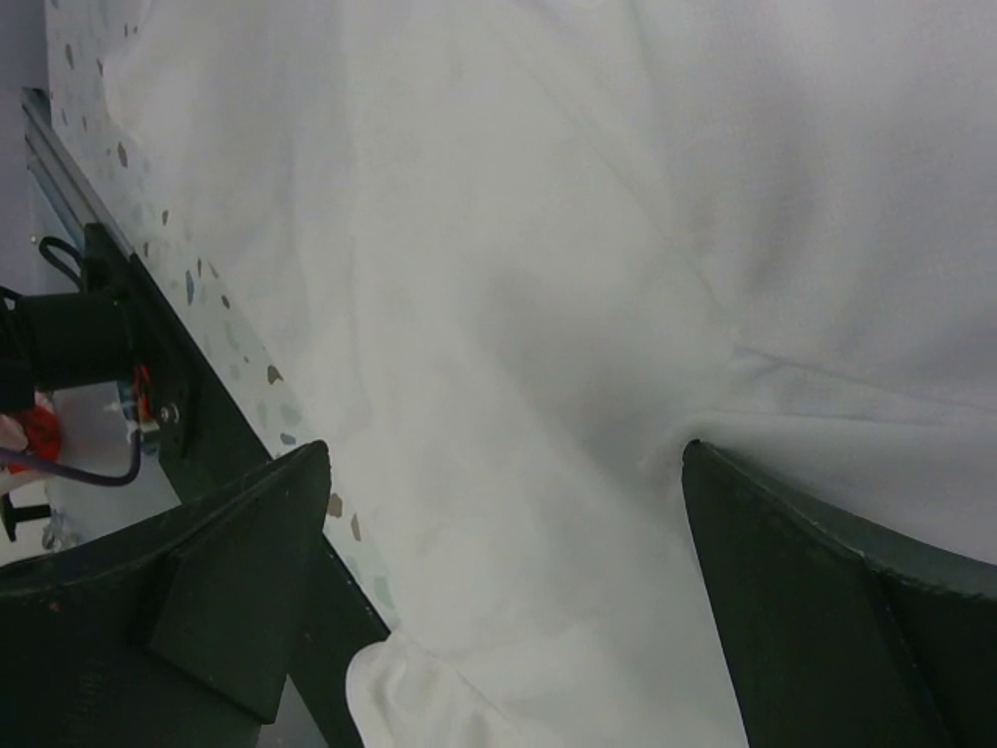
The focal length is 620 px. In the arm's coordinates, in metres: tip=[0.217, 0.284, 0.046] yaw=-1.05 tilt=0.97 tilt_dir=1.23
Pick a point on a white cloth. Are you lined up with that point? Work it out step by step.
White cloth: at (538, 242)
Spot straight below the gripper: (596, 427)
Error right in the image: about -0.021 m
Error up in the image: about 0.052 m
Image right, in the arm's axes = (cos(yaw), sin(yaw)) = (cos(-1.05), sin(-1.05)) = (0.498, -0.867)
Image up, in the arm's axes = (-sin(yaw), cos(yaw)) = (0.867, 0.498)
Move = error right * image right + error up * image up = -0.021 * (0.498, -0.867) + 0.052 * (0.867, 0.498) = (0.035, 0.044) m
Goal = tip + move = (0.217, 0.284) + (0.035, 0.044) = (0.252, 0.328) m
Length of the move = sqrt(0.035^2 + 0.044^2) = 0.056 m
Lined up (within 0.02 m)? 0.056 >= 0.02, so no
